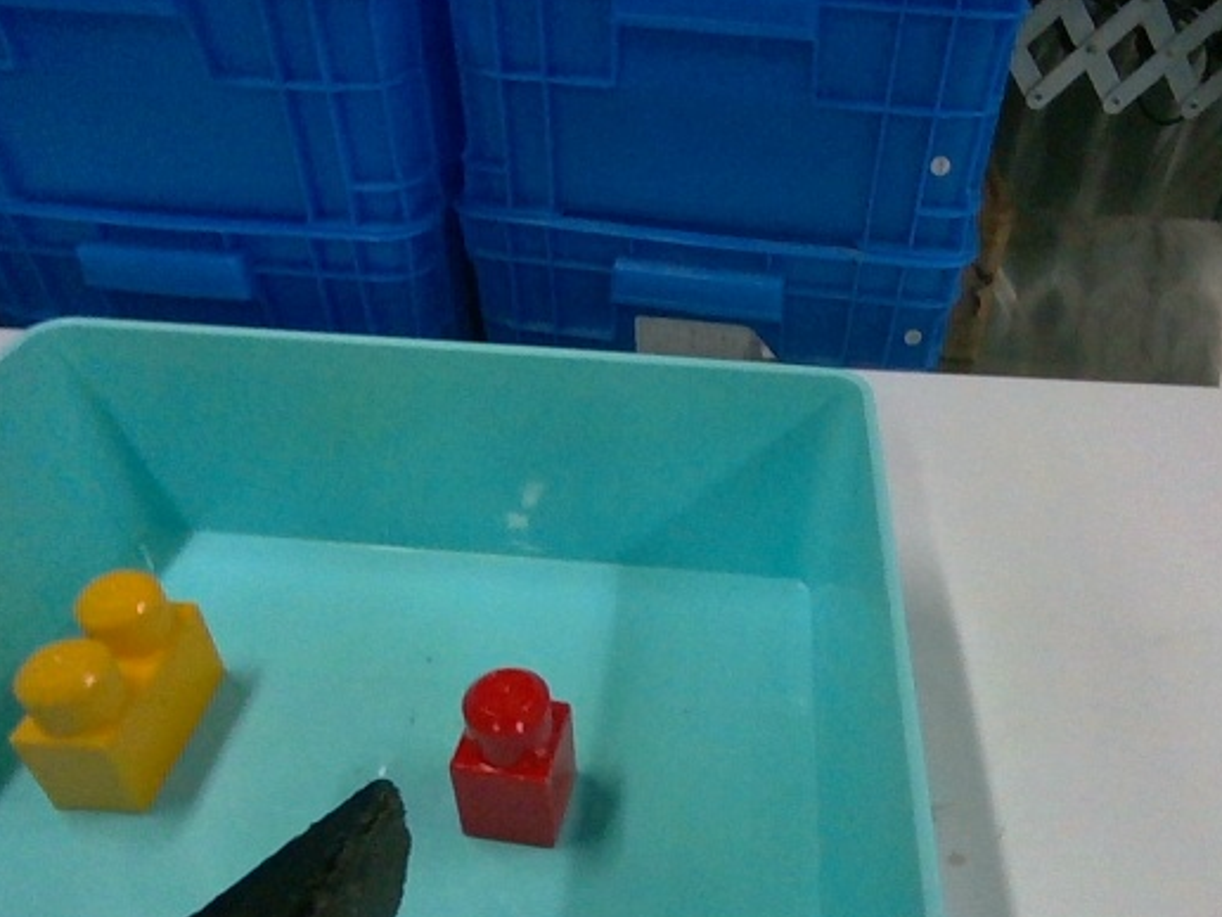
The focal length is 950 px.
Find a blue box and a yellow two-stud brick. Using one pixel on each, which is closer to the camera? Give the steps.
Blue box: at (718, 81), depth ≈ 50.6 cm
Yellow two-stud brick: at (117, 697), depth ≈ 29.4 cm
Compare the depths: 29.4 < 50.6
Closer: yellow two-stud brick
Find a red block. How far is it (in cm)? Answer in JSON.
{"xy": [512, 759], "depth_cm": 28.4}
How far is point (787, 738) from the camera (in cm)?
34.7
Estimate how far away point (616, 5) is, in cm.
48.8
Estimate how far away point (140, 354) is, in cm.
36.3
